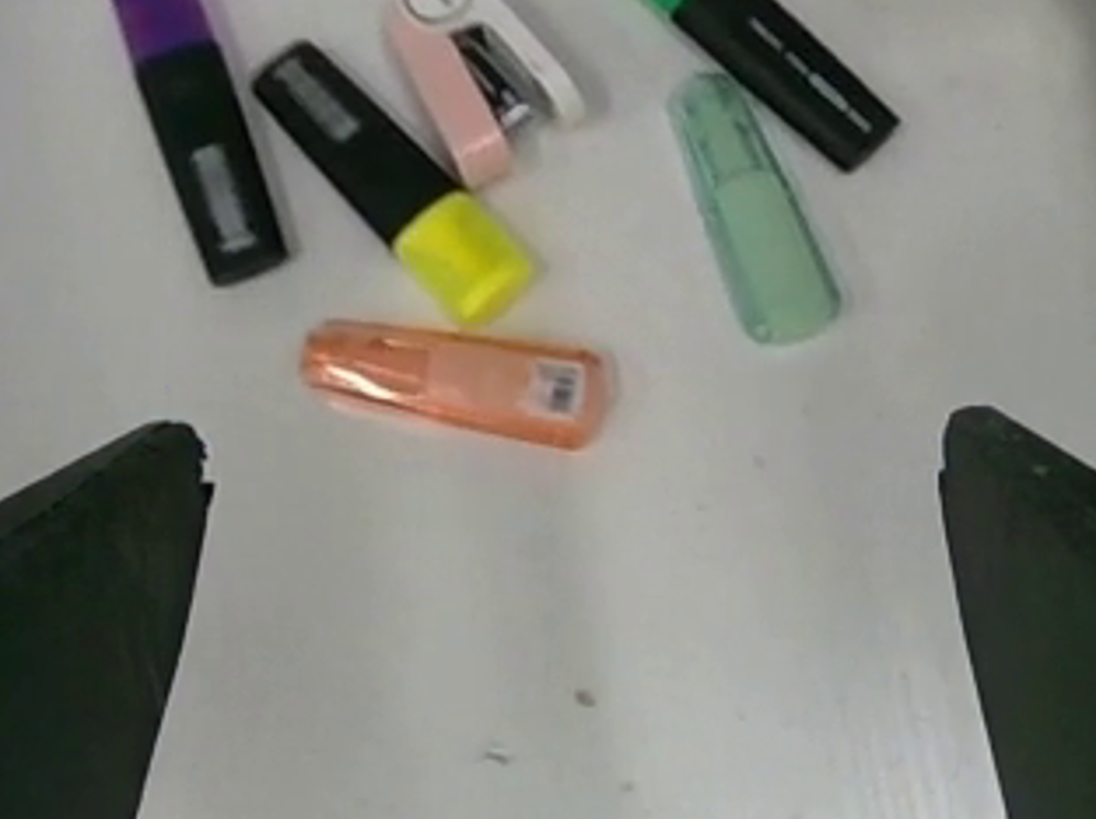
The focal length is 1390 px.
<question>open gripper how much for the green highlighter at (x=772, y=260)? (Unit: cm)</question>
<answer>Approx. 2.6 cm</answer>
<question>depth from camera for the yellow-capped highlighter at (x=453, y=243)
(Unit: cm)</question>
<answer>Approx. 38.7 cm</answer>
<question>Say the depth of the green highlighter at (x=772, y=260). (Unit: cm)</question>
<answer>Approx. 38.6 cm</answer>
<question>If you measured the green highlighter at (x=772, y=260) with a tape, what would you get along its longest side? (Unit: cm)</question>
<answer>Approx. 8.3 cm</answer>
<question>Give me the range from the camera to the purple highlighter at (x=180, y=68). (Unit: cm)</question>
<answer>Approx. 40.8 cm</answer>
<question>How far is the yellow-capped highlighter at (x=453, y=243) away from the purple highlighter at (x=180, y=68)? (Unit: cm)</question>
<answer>Approx. 10.1 cm</answer>
